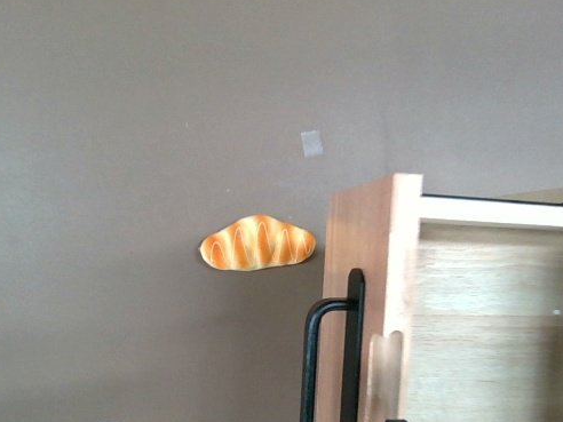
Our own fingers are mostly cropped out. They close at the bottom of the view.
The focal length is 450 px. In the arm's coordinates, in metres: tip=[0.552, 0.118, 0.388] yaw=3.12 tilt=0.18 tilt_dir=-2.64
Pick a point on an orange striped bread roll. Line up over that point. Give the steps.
Orange striped bread roll: pixel (259, 241)
Where the gripper would land: (223, 285)
Gap right in the picture ~ 0.040 m
Gap up in the picture ~ 0.054 m
Picture right, in the arm's axes = (cos(yaw), sin(yaw)) = (cos(3.12), sin(3.12)) = (-1.000, 0.022)
Picture up, in the arm's axes = (-sin(yaw), cos(yaw)) = (-0.022, -1.000)
Move = gap right * picture right + gap up * picture up = 0.040 * (-1.000, 0.022) + 0.054 * (-0.022, -1.000) = (-0.041, -0.053) m
Target = tip + move = (0.552, 0.118) + (-0.041, -0.053) = (0.511, 0.065) m
Distance to move = sqrt((-0.041)**2 + (-0.053)**2) = 0.067 m
Lined up to begin with (within 0.02 m)? 0.067 >= 0.02, so no
